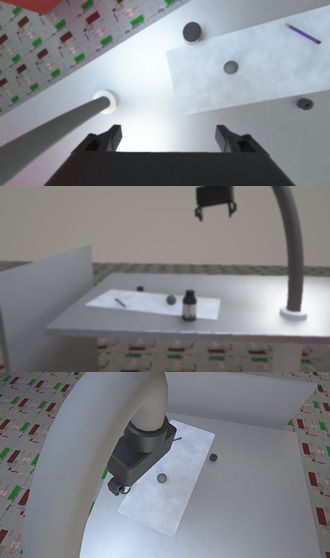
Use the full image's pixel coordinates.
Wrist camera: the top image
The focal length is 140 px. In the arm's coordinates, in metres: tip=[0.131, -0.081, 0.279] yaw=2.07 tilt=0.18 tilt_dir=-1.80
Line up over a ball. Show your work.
Ball: pixel (230, 67)
Going straight down, the gripper lands at: (181, 83)
Error right in the image: about 0.138 m
Error up in the image: about 0.052 m
Image right, in the arm's axes = (cos(yaw), sin(yaw)) = (cos(2.07), sin(2.07)) = (-0.479, 0.878)
Image up, in the arm's axes = (-sin(yaw), cos(yaw)) = (-0.878, -0.479)
Move = error right * image right + error up * image up = 0.138 * (-0.479, 0.878) + 0.052 * (-0.878, -0.479) = (-0.112, 0.096) m
Goal = tip + move = (0.131, -0.081) + (-0.112, 0.096) = (0.019, 0.015) m
Length of the move = sqrt((-0.112)^2 + 0.096^2) = 0.148 m
Lined up before the move (within 0.02 m)? 0.148 >= 0.02, so no
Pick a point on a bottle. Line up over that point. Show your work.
Bottle: pixel (192, 33)
Going straight down, the gripper lands at: (181, 83)
Error right in the image: about 0.026 m
Error up in the image: about 0.136 m
Image right, in the arm's axes = (cos(yaw), sin(yaw)) = (cos(2.07), sin(2.07)) = (-0.479, 0.878)
Image up, in the arm's axes = (-sin(yaw), cos(yaw)) = (-0.878, -0.479)
Move = error right * image right + error up * image up = 0.026 * (-0.479, 0.878) + 0.136 * (-0.878, -0.479) = (-0.132, -0.042) m
Goal = tip + move = (0.131, -0.081) + (-0.132, -0.042) = (-0.001, -0.123) m
Length of the move = sqrt((-0.132)^2 + (-0.042)^2) = 0.139 m
Lined up before the move (within 0.02 m)? 0.139 >= 0.02, so no
